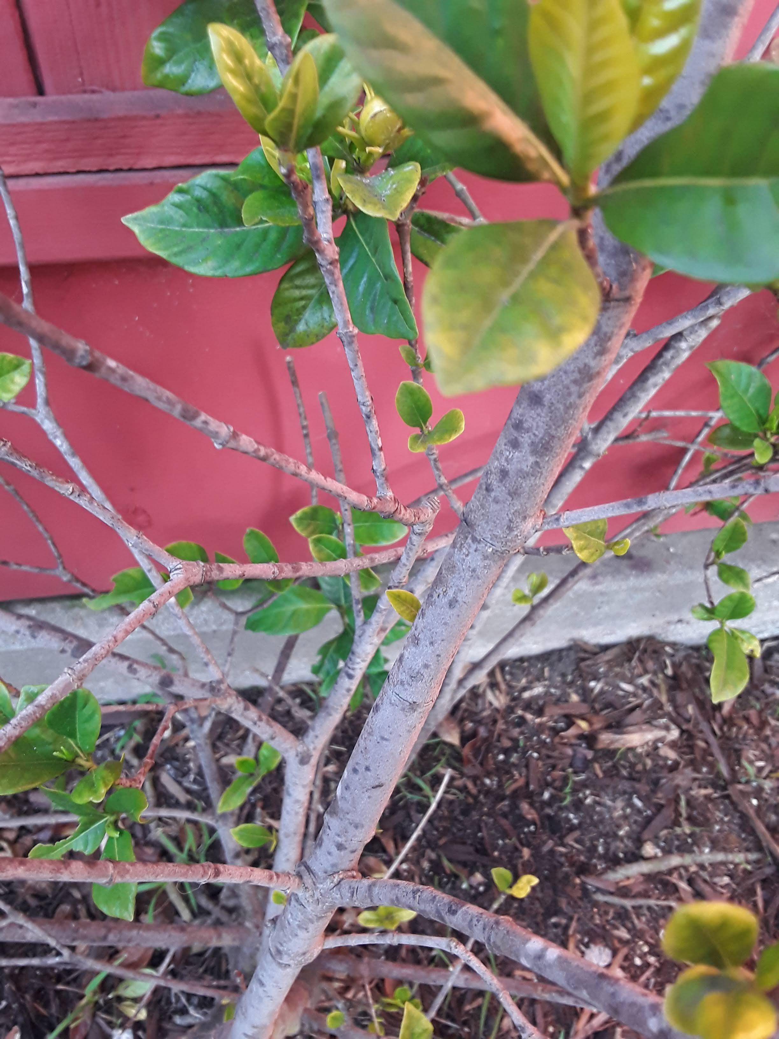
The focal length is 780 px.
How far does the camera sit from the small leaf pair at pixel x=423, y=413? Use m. 0.368
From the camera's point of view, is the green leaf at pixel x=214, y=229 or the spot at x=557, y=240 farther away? green leaf at pixel x=214, y=229
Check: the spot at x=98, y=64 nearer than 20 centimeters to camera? no
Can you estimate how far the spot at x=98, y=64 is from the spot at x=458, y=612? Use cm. 36.1
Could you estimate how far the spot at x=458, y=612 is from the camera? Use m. 0.313
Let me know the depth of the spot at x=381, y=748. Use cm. 35.9
